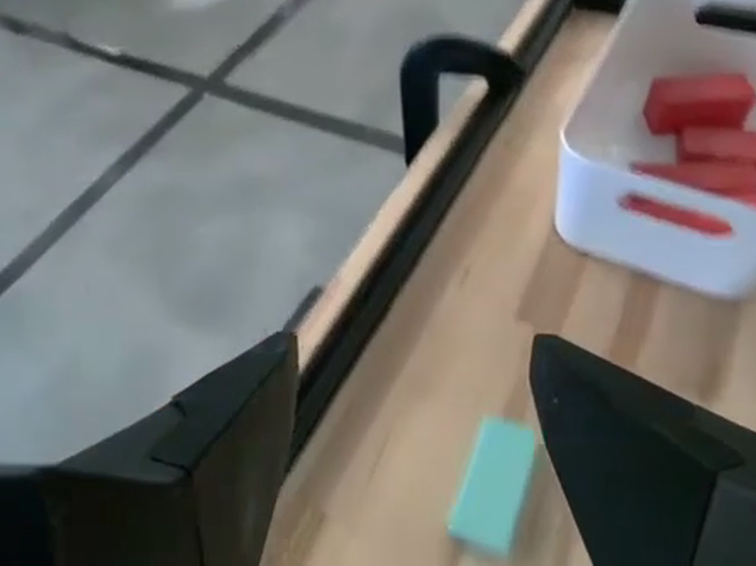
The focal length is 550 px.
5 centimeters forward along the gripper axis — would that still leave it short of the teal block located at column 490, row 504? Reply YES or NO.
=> YES
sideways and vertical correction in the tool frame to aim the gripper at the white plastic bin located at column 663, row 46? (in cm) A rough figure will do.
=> 20 centimeters to the right, 7 centimeters up
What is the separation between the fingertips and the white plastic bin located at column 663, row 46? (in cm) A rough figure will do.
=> 39 centimeters
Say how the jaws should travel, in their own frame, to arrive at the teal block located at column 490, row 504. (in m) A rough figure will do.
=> 0.04 meters to the right, 0.14 meters down, 0.11 meters forward
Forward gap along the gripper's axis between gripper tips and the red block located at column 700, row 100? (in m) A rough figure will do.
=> 0.29 meters
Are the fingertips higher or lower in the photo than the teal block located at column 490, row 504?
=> higher
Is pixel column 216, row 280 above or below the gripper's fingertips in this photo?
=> above
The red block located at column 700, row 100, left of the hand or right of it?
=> right
